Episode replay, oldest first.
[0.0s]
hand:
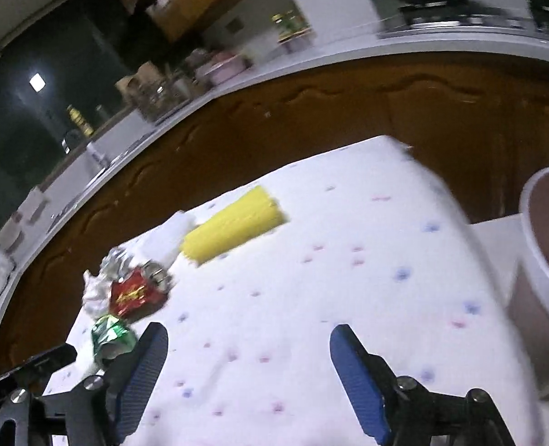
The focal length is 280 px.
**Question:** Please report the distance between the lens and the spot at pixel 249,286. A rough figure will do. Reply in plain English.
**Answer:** The distance between the camera and the spot at pixel 249,286 comes out to 0.32 meters.

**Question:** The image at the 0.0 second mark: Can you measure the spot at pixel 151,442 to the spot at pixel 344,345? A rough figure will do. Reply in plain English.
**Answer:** The distance separating the spot at pixel 151,442 and the spot at pixel 344,345 is roughly 0.25 meters.

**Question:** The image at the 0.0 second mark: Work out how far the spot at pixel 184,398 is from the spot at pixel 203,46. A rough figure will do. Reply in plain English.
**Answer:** The distance of the spot at pixel 184,398 from the spot at pixel 203,46 is about 2.35 meters.

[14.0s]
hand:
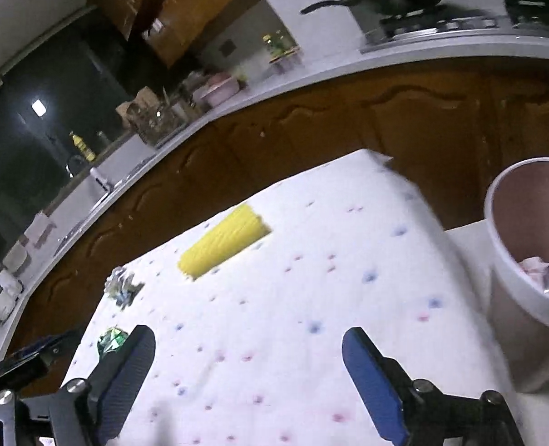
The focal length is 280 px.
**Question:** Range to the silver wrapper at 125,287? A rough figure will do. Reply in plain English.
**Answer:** Relative to the camera, the silver wrapper at 125,287 sits at a depth of 0.48 meters.

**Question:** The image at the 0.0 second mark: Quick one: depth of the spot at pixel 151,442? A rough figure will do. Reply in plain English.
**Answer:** The depth of the spot at pixel 151,442 is 0.20 meters.

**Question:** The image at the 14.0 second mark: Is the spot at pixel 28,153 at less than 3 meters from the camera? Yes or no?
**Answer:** Yes.

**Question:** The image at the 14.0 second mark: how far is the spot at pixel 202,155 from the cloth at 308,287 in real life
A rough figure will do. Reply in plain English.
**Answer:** The actual distance between the cloth at 308,287 and the spot at pixel 202,155 is close to 1.34 meters.

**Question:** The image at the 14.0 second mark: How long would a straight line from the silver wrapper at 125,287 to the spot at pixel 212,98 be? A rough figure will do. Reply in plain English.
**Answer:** In the real scene, the silver wrapper at 125,287 and the spot at pixel 212,98 are separated by 1.67 meters, point to point.

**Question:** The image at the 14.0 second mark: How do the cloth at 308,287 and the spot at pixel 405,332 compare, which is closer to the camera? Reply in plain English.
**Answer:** For the cloth at 308,287 versus the spot at pixel 405,332, closer to the camera is the spot at pixel 405,332.

